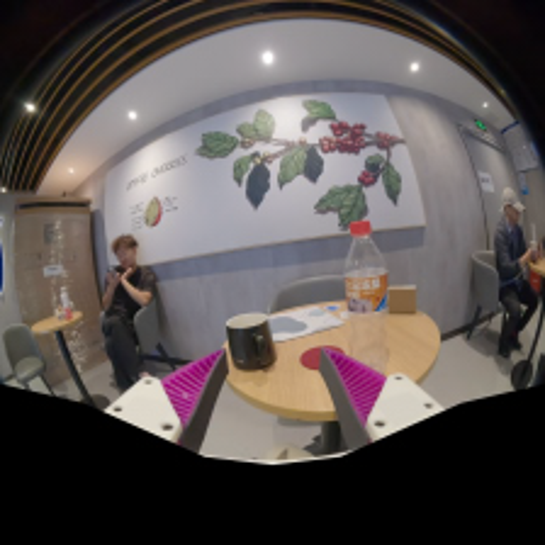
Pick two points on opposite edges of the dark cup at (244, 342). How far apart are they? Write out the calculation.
Physical span ≈ 8.5 cm
Edges: (230, 345), (271, 338)
Span in pixels = √((271 − 230)² + (345 − 338)²) = 42 px
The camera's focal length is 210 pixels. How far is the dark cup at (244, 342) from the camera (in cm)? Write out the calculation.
Depth = focal length × physical span ÷ span in pixels = 210 × 8.5 ÷ 42 = 42.5 cm
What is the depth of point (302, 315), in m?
0.703
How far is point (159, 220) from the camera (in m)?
1.667
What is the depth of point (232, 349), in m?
0.424
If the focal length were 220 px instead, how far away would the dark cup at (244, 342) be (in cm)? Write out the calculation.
Depth = focal length × physical span ÷ span in pixels = 220 × 8.5 ÷ 42 = 44.5 cm
